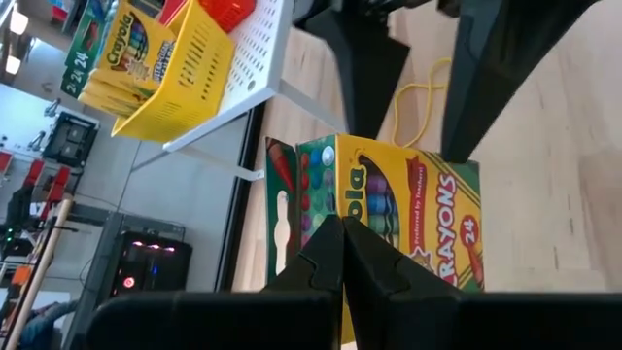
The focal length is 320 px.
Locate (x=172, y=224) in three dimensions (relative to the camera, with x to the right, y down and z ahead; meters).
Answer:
(-1.138, 0.373, 2.531)

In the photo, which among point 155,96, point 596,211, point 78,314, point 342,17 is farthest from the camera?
point 78,314

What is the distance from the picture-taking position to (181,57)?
0.273m

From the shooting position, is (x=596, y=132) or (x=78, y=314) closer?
(x=596, y=132)

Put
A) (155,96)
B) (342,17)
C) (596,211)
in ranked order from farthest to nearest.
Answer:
(155,96) > (596,211) > (342,17)

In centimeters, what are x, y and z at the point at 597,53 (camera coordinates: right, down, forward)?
(19.6, -8.6, 21.6)

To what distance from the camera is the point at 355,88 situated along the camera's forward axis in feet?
0.537

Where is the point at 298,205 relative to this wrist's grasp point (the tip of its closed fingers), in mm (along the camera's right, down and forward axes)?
(-16, -8, 15)

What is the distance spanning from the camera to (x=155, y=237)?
7.269 ft

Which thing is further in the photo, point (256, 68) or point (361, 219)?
point (256, 68)

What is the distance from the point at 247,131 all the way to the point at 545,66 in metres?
0.399

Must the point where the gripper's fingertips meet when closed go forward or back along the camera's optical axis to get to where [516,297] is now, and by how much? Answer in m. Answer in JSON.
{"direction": "back", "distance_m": 0.074}

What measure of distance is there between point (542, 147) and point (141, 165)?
460.3 centimetres

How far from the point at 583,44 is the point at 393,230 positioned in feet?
0.732

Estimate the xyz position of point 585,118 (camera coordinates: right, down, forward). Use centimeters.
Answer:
(18.2, -4.0, 20.8)

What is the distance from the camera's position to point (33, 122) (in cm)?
387.5

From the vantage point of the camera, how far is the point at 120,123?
1.109 ft

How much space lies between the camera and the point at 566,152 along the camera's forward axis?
0.210 metres

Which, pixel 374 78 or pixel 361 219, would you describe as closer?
pixel 361 219

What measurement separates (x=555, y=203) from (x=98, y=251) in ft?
8.102

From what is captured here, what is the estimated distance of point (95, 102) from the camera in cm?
31.3

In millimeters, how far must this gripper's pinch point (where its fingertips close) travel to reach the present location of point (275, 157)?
41

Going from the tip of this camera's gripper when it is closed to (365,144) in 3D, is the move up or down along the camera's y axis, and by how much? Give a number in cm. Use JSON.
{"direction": "up", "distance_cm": 3.2}

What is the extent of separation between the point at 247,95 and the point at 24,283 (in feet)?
10.055

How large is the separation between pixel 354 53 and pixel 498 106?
0.253 feet

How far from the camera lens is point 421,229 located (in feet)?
0.435

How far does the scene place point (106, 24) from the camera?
28.0 centimetres
